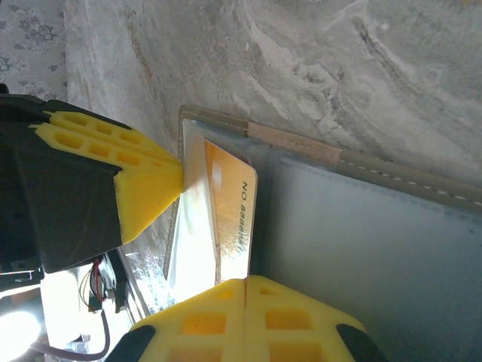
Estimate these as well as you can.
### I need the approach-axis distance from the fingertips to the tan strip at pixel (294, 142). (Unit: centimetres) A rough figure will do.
2 cm

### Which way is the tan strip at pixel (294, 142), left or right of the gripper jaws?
right

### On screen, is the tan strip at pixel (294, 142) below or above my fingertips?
above

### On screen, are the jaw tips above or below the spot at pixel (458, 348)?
above

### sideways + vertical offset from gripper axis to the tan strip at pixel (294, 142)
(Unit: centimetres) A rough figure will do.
2 cm right; 4 cm up

